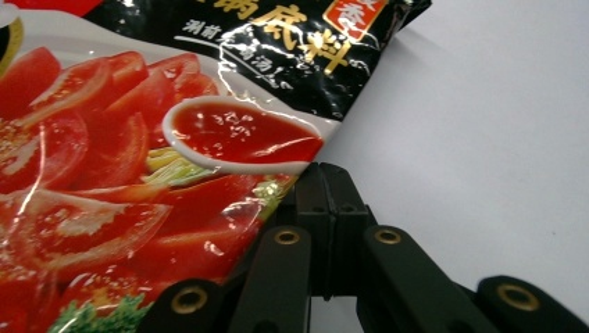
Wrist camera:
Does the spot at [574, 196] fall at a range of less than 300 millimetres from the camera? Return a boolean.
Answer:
true
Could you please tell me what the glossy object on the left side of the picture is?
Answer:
It is a plastic food packet with Chinese writing and pictures of sliced tomatoes on it.
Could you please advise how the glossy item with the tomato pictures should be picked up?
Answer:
Please grip it gently by an edge and avoid squeezing hard, so that it doesn't tear or burst.
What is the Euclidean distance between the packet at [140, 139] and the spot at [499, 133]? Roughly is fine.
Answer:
149 millimetres
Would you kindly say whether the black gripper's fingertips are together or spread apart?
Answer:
Together.
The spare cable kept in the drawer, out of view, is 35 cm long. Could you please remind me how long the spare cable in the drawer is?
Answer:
35 cm.
